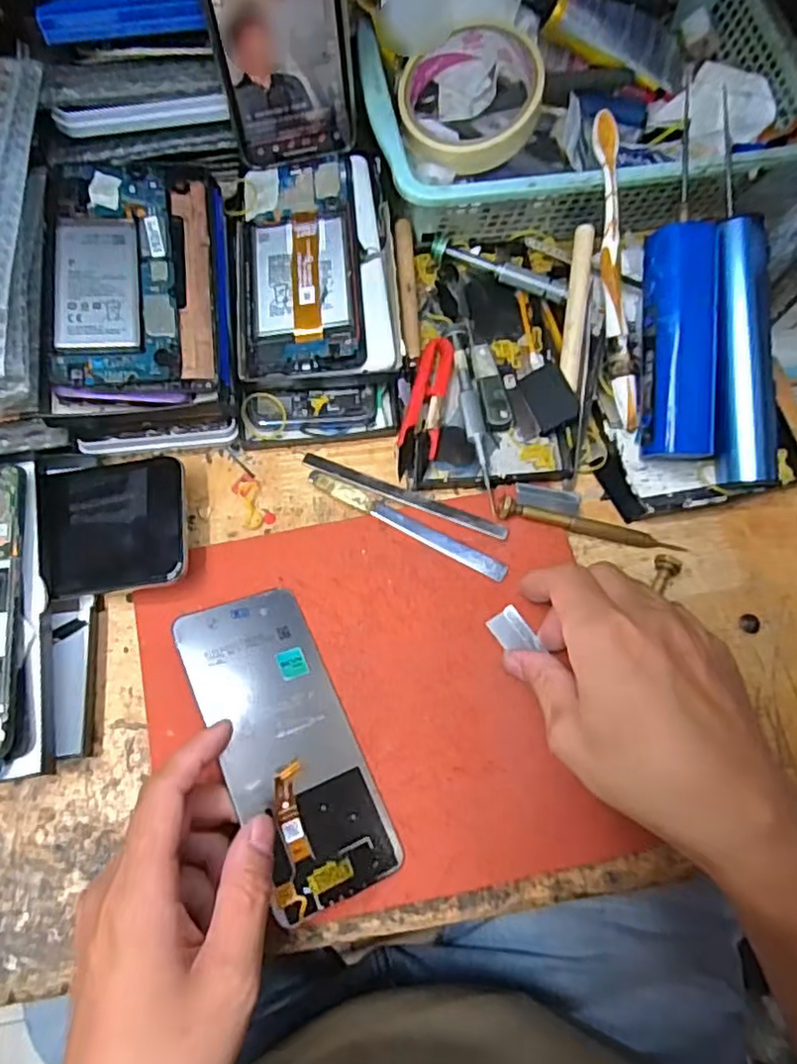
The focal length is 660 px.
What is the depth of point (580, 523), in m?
0.383
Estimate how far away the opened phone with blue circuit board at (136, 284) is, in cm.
38.5
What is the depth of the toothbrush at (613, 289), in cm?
40.0
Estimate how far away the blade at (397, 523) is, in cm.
39.0
